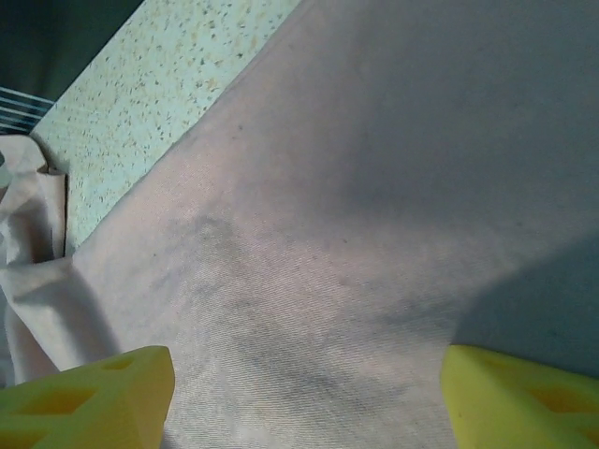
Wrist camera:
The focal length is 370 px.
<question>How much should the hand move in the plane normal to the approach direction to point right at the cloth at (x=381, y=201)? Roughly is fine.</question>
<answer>You'd move 0.02 m right and 0.03 m up.</answer>
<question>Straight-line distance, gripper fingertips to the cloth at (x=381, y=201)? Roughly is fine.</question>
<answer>It's 0.05 m.</answer>
